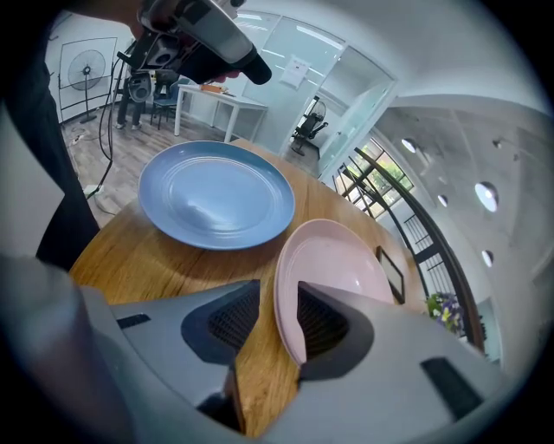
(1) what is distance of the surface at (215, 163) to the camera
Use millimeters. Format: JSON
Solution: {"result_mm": 240}
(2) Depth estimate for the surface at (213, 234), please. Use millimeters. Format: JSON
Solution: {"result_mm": 155}
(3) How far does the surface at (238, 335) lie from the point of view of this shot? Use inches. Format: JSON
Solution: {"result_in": 2.9}
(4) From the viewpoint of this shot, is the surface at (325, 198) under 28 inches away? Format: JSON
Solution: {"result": true}
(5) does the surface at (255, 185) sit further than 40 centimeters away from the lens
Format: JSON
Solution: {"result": false}
